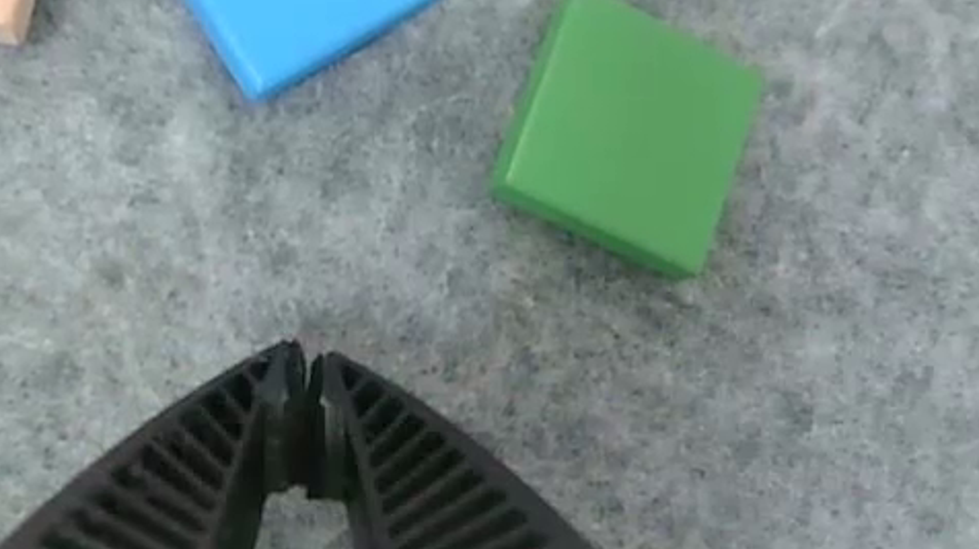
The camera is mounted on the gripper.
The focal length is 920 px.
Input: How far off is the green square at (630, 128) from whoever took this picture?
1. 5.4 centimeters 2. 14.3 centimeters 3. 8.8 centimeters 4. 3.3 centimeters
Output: 2
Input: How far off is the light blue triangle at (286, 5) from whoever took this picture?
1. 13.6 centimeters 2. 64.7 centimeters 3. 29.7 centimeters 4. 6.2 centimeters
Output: 1
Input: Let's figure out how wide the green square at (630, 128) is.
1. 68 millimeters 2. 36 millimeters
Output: 2
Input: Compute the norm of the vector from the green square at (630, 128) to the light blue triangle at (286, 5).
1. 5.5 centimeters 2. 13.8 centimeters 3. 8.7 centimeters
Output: 1
